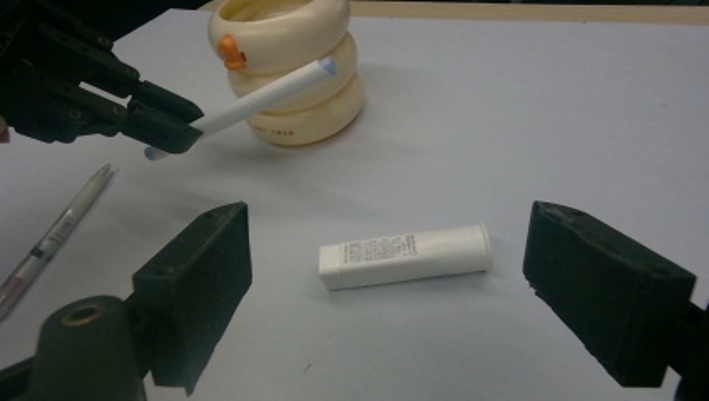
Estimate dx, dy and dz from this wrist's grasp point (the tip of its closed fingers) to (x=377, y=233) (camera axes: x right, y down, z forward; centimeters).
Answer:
(0.5, 1.4, 11.1)

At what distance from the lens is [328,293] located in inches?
7.94

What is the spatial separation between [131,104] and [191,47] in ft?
1.02

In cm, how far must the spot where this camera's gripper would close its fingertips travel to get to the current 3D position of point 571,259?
5.1

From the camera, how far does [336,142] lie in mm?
288

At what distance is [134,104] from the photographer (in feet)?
0.68

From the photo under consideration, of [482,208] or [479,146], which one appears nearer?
[482,208]

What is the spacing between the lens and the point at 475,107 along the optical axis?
11.32 inches

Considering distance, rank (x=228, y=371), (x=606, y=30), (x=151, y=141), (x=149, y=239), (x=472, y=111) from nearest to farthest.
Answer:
(x=228, y=371) < (x=151, y=141) < (x=149, y=239) < (x=472, y=111) < (x=606, y=30)

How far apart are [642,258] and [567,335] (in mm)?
120

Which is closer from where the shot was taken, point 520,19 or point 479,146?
point 479,146

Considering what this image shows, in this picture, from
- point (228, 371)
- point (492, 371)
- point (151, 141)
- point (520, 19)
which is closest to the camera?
point (492, 371)

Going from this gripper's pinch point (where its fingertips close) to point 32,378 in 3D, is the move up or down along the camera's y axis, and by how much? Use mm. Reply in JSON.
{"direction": "down", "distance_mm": 16}

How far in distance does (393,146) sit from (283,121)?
0.08 metres

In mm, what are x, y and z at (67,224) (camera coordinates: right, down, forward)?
(-216, 19, 272)

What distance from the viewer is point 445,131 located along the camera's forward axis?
0.901ft

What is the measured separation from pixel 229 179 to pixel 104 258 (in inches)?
3.92

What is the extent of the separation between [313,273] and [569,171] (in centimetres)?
17.2

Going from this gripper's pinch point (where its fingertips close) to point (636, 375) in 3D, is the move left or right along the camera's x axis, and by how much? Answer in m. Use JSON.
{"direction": "right", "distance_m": 0.044}

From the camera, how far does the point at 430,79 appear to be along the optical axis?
325 mm

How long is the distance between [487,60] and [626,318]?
1.016 feet

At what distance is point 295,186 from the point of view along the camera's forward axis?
0.865 ft

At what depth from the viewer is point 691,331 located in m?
0.06

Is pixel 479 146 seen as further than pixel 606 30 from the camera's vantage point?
No

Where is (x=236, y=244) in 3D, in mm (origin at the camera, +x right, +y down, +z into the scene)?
(-28, 11, 86)

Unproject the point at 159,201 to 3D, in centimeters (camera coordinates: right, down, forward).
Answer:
(-14.9, 0.1, 27.8)

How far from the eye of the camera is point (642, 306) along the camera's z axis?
0.209ft
